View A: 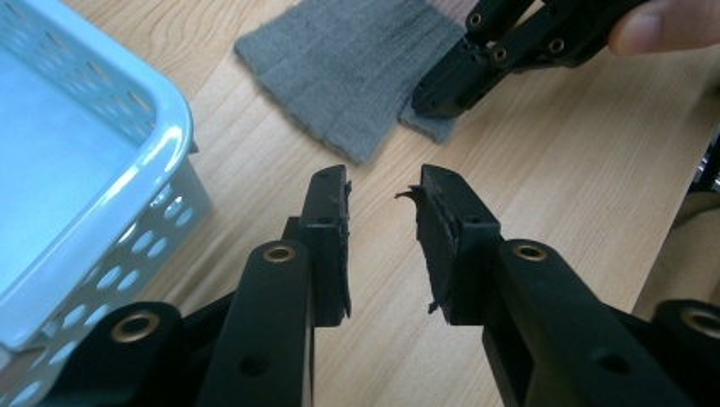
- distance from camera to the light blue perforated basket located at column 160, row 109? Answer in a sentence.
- Along the camera's viewing axis, the light blue perforated basket located at column 160, row 109 is 0.091 m out.
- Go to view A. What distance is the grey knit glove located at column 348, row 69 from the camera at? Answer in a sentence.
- The grey knit glove located at column 348, row 69 appears at a camera distance of 0.201 m.
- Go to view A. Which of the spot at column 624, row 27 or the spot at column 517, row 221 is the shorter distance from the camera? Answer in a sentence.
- Of the two, the spot at column 624, row 27 and the spot at column 517, row 221, the one nearest the camera is the spot at column 624, row 27.
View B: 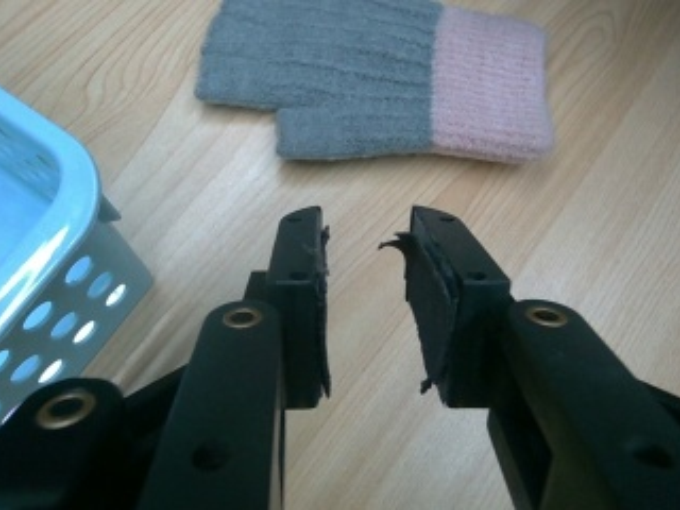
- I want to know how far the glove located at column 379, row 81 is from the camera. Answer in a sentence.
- The distance from the camera to the glove located at column 379, row 81 is 0.208 m.
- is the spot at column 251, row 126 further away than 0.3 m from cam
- Nope
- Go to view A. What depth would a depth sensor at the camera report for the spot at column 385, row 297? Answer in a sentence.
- The spot at column 385, row 297 appears at a camera distance of 0.171 m.
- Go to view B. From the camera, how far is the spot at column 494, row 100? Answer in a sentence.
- The distance from the camera to the spot at column 494, row 100 comes out to 0.202 m.
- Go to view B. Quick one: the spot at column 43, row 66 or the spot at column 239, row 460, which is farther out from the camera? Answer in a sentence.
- Of the two, the spot at column 239, row 460 and the spot at column 43, row 66, the farther is the spot at column 43, row 66.
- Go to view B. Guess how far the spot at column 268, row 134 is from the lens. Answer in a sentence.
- Relative to the camera, the spot at column 268, row 134 sits at a depth of 0.204 m.
